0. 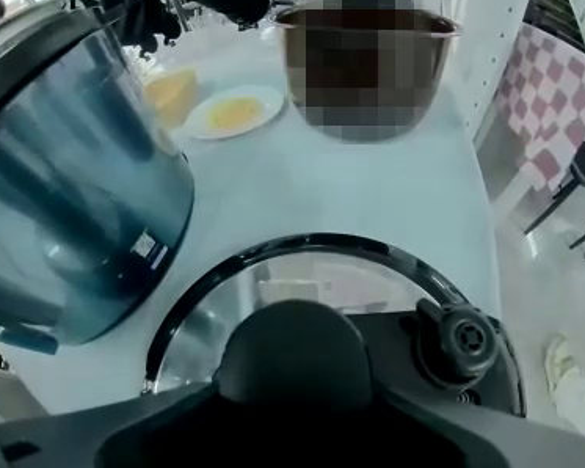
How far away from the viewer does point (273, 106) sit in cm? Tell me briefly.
The camera is 34.4 cm from point (273, 106).
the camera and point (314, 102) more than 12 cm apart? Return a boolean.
True
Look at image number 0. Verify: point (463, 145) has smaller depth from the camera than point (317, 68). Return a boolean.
False
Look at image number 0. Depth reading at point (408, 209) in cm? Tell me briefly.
About 22.1 cm from the camera.
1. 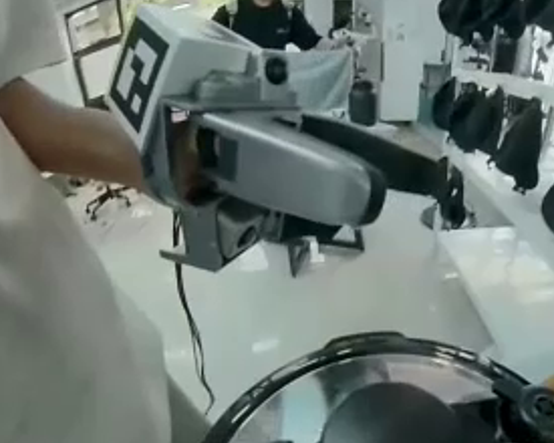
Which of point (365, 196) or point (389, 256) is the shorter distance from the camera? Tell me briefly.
Point (365, 196), it seems.
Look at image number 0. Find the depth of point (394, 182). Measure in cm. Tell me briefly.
24.2 cm or so.
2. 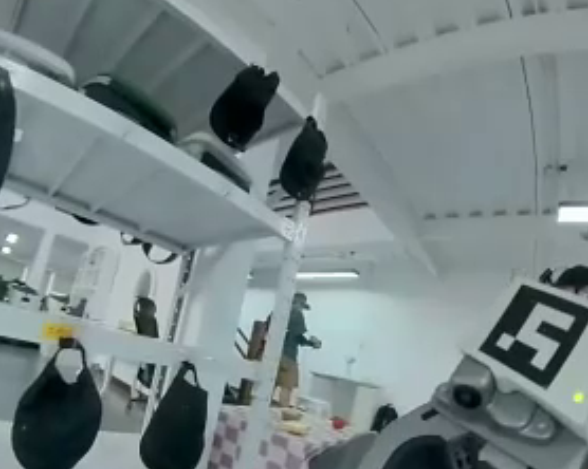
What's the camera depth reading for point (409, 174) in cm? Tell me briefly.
Its depth is about 303.7 cm.
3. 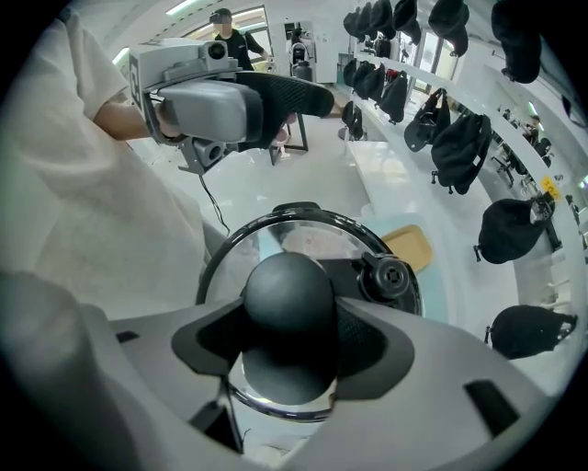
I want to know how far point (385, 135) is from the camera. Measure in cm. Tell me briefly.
61.0 cm.
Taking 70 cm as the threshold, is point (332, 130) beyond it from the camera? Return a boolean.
True
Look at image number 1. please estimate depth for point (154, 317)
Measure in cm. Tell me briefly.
Point (154, 317) sits about 173.7 cm away.
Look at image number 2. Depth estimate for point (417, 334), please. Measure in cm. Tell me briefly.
Point (417, 334) sits about 425.0 cm away.
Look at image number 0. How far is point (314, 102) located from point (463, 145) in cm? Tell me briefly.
That's roughly 20.0 cm.
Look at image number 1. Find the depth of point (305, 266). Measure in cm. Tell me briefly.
I'd say 180.7 cm.
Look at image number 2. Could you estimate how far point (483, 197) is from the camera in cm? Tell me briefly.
Around 302.9 cm.
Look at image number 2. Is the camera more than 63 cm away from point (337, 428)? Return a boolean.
True
